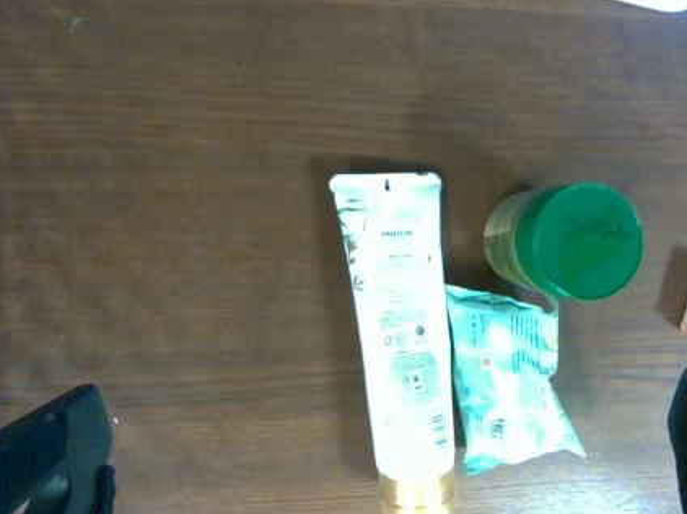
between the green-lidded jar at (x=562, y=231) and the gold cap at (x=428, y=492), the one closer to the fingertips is the green-lidded jar.
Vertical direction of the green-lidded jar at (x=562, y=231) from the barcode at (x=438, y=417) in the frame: up
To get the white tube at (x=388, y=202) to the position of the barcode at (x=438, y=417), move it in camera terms 3.1 cm right, 13.2 cm down and 1.7 cm back.
